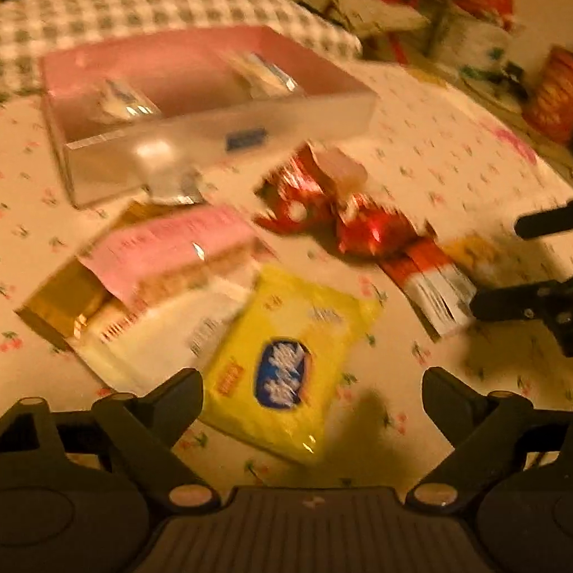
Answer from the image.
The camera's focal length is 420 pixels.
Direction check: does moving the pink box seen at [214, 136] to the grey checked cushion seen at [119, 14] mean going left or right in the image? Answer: left
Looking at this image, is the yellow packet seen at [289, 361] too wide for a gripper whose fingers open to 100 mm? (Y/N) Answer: N.
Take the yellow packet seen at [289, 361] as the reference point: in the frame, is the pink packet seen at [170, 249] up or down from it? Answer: up
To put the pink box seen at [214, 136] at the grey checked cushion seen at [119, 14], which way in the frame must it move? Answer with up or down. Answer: up
